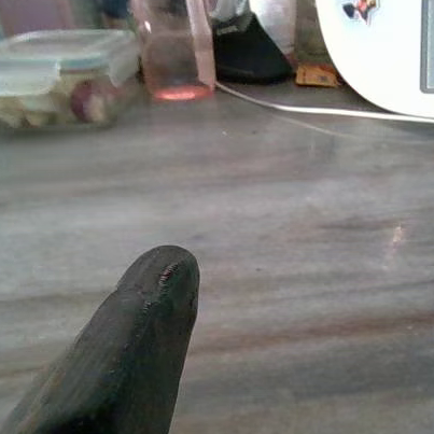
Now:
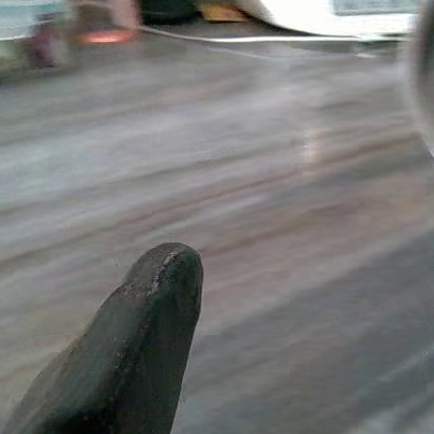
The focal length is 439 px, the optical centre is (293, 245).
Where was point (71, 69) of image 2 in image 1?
[106, 127]
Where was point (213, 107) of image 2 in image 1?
[196, 202]
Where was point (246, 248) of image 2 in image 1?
out of view
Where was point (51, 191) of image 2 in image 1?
out of view
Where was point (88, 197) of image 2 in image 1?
out of view
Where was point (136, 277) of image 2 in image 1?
on the gripper
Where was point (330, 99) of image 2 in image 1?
[353, 216]
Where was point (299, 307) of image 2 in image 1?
out of view
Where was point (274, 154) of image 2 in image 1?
hidden
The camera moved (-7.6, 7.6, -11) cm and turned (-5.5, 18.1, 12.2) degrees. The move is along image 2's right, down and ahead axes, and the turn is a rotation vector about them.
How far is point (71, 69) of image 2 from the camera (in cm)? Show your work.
Match in image 1: (106, 127)
Lens distortion: small
Corrected for the turn = (106, 127) rotated by (5.5, -18.1, -12.2) degrees = (-135, 118)
Shift in x = -135 − 71 = -206 px
Pixels from centre = -135 − 293 = -428 px
Depth = (focal length × move right − pixels from centre × move ahead) / shift = (439 × (-7.6) − (-428) × (-11)) / (-206) = (-3336.4 − 4708) / (-206) = -8044.4 / (-206) = 39.1 cm
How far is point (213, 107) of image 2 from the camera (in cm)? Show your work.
Match in image 1: (196, 202)
Lens distortion: small
Corrected for the turn = (196, 202) rotated by (5.5, -18.1, -12.2) degrees = (19, 191)
Shift in x = 19 − 213 = -194 px
Pixels from centre = 19 − 293 = -274 px
Depth = (focal length × move right − pixels from centre × move ahead) / shift = (439 × (-7.6) − (-274) × (-11)) / (-194) = (-3336.4 − 3014) / (-194) = -6350.4 / (-194) = 32.7 cm
